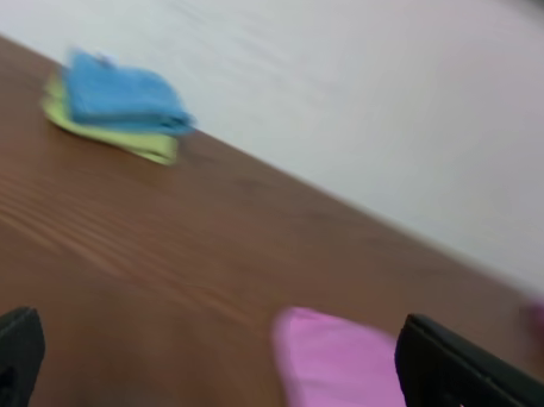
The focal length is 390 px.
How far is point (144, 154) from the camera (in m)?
0.48
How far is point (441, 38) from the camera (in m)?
0.56
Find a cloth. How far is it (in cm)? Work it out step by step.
Pixel: (123, 98)
Opposite edges: (66, 85), (181, 104)
Apparent size = sqrt((181 - 66)^2 + (104 - 85)^2) = 117 px
Real size ≈ 14.0 cm
Distance = focal length * real size / apparent size = 390 * 14.0 / 117 = 46.7 cm
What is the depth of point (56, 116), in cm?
44.1
